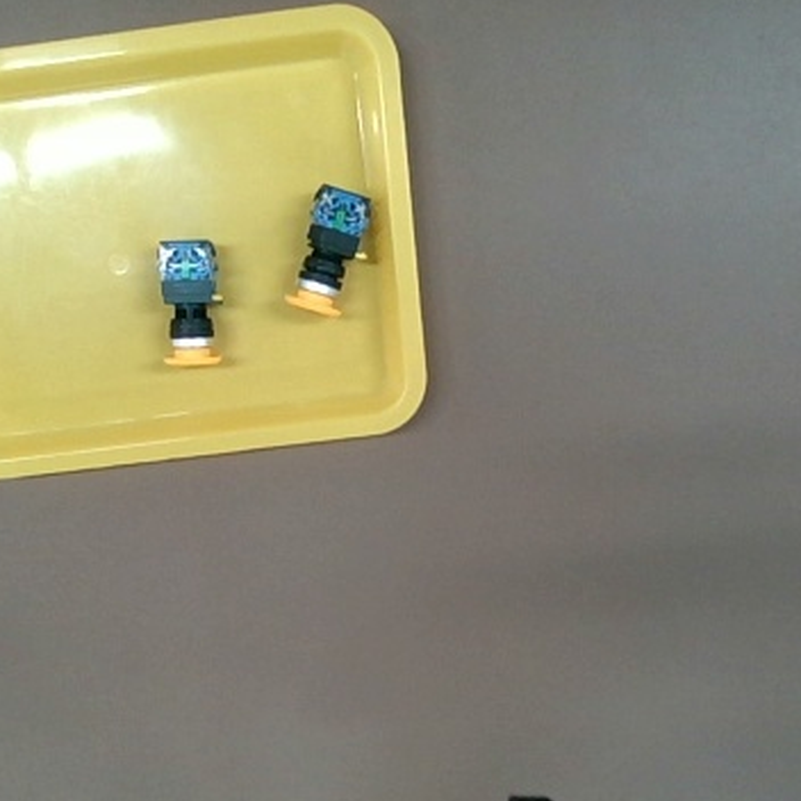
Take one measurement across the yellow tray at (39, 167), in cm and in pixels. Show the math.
Actual size ≈ 26.7 cm
Edges: (123, 34), (177, 456)
Size in the image = sqrt((177 - 123)^2 + (456 - 34)^2) = 425 px
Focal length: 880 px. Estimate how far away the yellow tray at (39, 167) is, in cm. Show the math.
Depth = focal length * actual size / size in the image = 880 * 26.7 / 425 = 55.3 cm
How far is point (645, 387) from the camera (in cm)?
61.1
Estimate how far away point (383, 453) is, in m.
0.62
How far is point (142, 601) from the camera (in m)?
0.66
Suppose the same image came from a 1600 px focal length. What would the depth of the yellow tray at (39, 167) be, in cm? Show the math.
Depth = focal length * actual size / size in the image = 1600 * 26.7 / 425 = 100.5 cm
